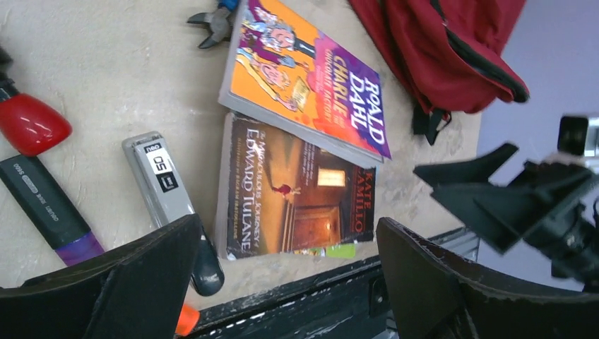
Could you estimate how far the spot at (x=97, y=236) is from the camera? 259 mm.
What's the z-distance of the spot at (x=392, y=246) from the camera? 122 mm.
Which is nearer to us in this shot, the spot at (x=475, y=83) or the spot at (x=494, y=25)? The spot at (x=475, y=83).
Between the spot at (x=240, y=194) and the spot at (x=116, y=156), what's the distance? 110 mm.
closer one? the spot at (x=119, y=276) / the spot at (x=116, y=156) The spot at (x=119, y=276).
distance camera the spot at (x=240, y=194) 271 mm.
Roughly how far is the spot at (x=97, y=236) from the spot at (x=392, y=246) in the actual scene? 254 mm.
